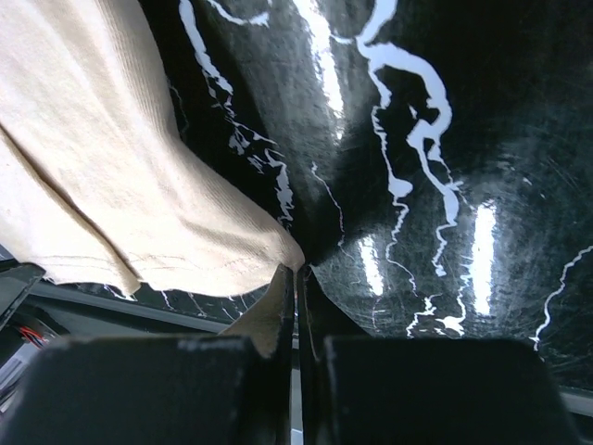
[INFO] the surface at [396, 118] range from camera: 9.4 cm
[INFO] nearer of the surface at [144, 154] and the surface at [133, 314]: the surface at [144, 154]
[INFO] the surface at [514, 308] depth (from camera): 12.7 cm
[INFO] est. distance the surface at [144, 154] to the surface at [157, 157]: 0.8 cm
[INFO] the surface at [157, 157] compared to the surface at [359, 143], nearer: the surface at [359, 143]
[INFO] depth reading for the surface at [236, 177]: 13.1 cm
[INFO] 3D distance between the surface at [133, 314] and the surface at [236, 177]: 21.3 cm
